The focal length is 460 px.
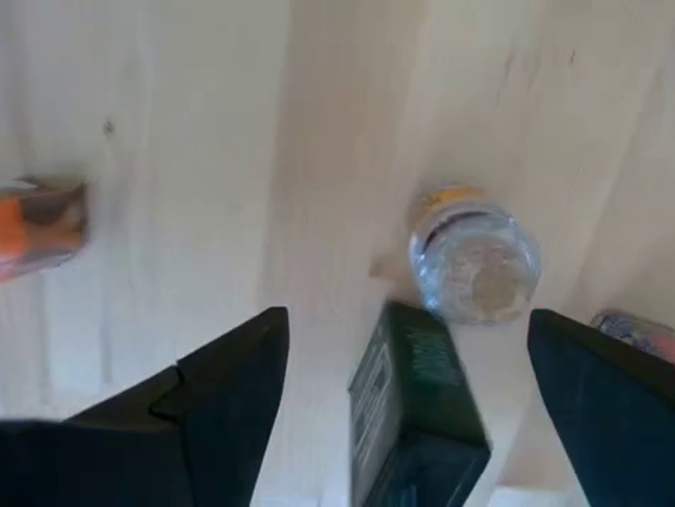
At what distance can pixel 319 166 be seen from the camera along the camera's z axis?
0.185 m

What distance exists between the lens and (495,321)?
5.55 inches

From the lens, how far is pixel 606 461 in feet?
0.244

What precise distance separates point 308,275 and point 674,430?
0.156 m

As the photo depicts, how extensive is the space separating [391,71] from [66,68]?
0.121 meters

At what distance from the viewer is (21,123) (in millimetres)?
184

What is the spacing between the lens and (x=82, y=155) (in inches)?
7.38

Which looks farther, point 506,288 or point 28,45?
point 28,45

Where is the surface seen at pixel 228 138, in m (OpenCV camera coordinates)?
(-0.042, -0.045, 0.183)

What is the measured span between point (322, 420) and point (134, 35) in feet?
0.616

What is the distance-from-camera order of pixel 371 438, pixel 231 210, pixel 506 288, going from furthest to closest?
pixel 231 210 → pixel 371 438 → pixel 506 288

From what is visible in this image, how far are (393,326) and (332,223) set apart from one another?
0.164 feet

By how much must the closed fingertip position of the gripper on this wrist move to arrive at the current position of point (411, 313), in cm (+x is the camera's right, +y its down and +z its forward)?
(1.5, 0.8, 9.2)

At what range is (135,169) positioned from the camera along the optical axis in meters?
0.189

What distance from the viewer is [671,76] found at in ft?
0.545

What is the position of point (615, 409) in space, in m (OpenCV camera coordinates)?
(0.046, 0.026, 0.072)

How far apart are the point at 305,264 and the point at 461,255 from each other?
8.2 centimetres

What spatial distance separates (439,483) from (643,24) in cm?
17.8

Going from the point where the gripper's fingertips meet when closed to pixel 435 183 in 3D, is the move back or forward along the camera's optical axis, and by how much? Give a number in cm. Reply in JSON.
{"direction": "forward", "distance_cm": 7.8}

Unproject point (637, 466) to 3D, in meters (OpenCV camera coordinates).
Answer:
(0.047, 0.033, 0.067)

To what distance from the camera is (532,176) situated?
0.183 meters

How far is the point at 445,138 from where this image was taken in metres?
0.179

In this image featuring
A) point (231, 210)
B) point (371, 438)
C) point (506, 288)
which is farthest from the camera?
point (231, 210)

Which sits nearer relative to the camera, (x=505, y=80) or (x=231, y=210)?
(x=505, y=80)

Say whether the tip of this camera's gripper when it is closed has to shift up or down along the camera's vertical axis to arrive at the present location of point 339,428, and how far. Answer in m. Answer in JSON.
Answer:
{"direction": "down", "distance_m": 0.072}

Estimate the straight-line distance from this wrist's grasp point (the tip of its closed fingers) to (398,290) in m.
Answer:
0.097

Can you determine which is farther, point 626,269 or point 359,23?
point 626,269
